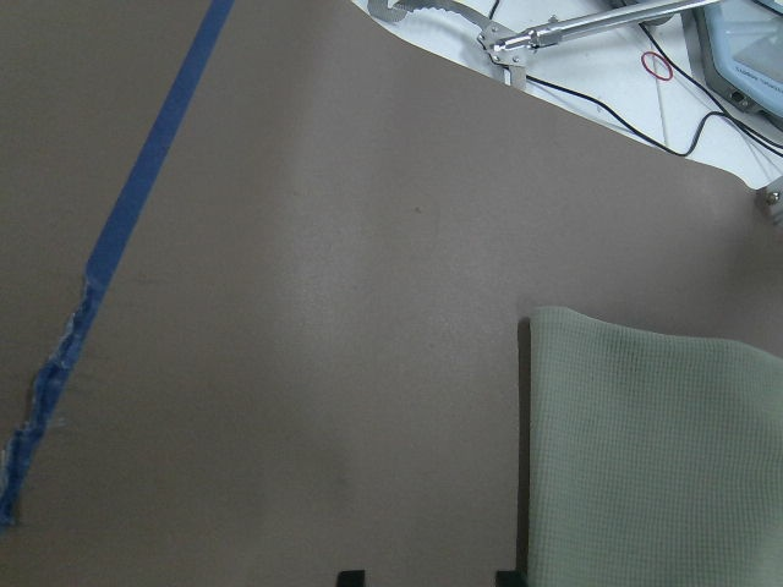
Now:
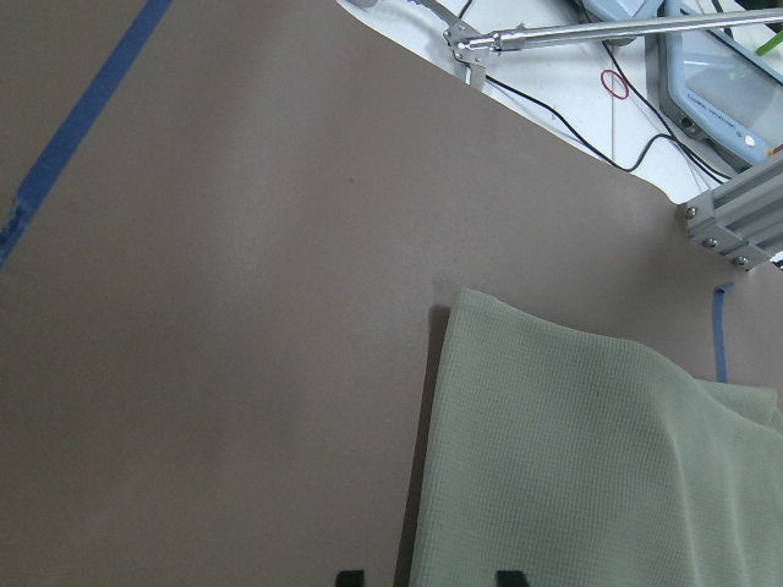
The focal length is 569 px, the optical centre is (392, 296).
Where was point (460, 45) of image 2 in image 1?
[496, 48]
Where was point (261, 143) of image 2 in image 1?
[321, 183]
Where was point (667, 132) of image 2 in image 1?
[718, 109]
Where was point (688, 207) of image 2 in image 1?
[768, 192]
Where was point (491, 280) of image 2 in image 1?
[575, 298]
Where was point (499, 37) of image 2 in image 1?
[535, 33]
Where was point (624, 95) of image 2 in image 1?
[668, 76]
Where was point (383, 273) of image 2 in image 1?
[464, 305]
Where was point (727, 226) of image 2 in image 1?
out of view
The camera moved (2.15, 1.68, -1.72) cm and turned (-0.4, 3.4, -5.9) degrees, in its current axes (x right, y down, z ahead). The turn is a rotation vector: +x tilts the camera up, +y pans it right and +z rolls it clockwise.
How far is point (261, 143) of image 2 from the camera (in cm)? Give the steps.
Same point in image 1: (321, 183)
Lens distortion: small
Without the rotation = (321, 183) rotated by (0.4, -3.4, 5.9) degrees = (299, 169)
Shift in x = 299 - 261 = 38 px
Pixels from centre = 299 - 392 = -93 px
Depth = (focal length * move right - pixels from centre * move ahead) / shift = (569 * 2.15 - (-93) * (-1.72)) / 38 = (1223.35 - 159.96) / 38 = 1063.39 / 38 = 28.0 cm
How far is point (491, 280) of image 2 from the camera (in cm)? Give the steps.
Same point in image 1: (575, 298)
Lens distortion: small
Without the rotation = (575, 298) rotated by (0.4, -3.4, 5.9) degrees = (537, 311)
Shift in x = 537 - 491 = 46 px
Pixels from centre = 537 - 392 = 145 px
Depth = (focal length * move right - pixels from centre * move ahead) / shift = (569 * 2.15 - 145 * (-1.72)) / 46 = (1223.35 - (-249.4)) / 46 = 1472.75 / 46 = 32.0 cm
